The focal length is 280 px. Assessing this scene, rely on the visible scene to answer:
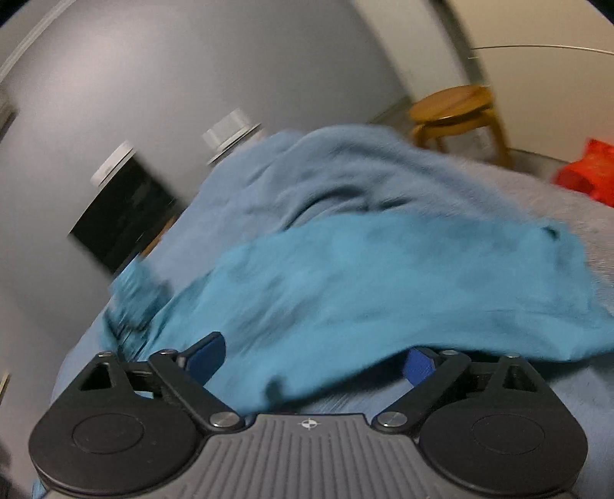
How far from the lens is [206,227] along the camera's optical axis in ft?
2.917

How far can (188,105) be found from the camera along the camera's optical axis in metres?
1.739

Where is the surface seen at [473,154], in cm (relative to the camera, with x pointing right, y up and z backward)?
(94.5, 63.1, -137.7)

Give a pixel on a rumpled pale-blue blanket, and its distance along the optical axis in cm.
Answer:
(345, 164), 45.1 cm

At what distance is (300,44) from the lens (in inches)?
72.82

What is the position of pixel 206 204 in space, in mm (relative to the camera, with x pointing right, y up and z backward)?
(-417, 238, -1095)

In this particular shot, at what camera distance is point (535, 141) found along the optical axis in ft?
3.355

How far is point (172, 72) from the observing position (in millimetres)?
1582

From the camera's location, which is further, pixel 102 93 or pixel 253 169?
pixel 102 93

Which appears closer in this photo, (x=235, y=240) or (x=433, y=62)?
(x=235, y=240)

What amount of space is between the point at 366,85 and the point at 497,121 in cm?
194.4

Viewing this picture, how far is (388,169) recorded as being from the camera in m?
0.414

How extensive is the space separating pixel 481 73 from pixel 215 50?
6.025 ft

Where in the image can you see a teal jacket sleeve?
(383, 276)

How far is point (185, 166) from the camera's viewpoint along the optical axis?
190.1 cm

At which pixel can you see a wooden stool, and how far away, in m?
(456, 111), 0.679 m

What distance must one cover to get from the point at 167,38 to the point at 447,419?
2471 mm

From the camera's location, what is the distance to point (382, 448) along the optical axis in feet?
0.161

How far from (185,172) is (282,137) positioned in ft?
4.358

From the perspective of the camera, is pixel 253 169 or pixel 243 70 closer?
pixel 253 169
